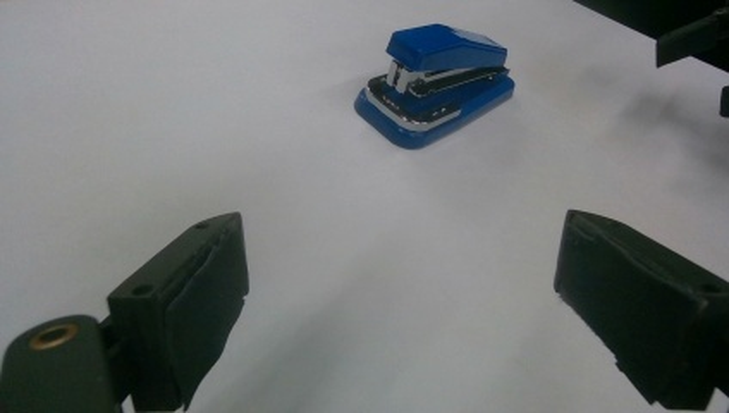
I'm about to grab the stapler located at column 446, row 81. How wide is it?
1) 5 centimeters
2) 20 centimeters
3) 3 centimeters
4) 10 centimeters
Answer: 4)
